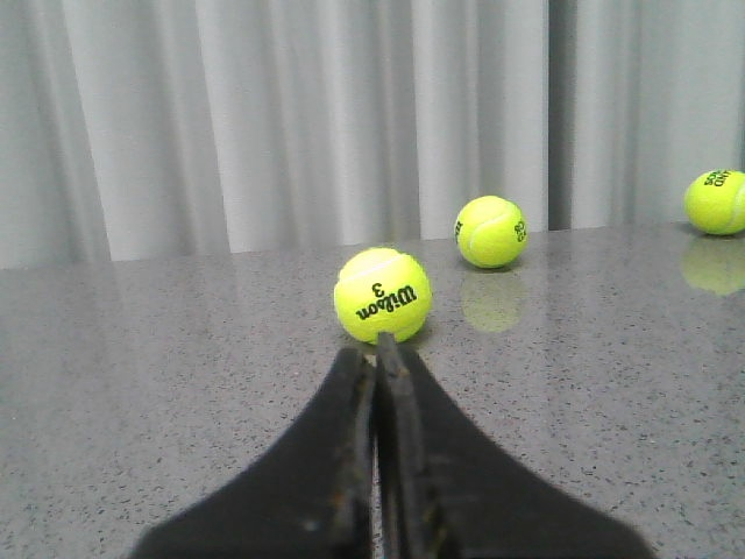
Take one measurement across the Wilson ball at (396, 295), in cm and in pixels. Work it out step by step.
Actual size: about 6.8 cm
Opposite edges: (333, 295), (432, 295)
Size in pixels = 432 - 333 = 99 px
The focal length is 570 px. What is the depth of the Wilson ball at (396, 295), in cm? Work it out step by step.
Distance = focal length * actual size / size in pixels = 570 * 6.8 / 99 = 39.2 cm
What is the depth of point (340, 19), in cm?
61.3
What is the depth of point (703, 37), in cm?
61.6
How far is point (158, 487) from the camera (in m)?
0.28
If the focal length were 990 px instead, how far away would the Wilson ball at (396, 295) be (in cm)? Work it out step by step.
Distance = focal length * actual size / size in pixels = 990 * 6.8 / 99 = 68.0 cm
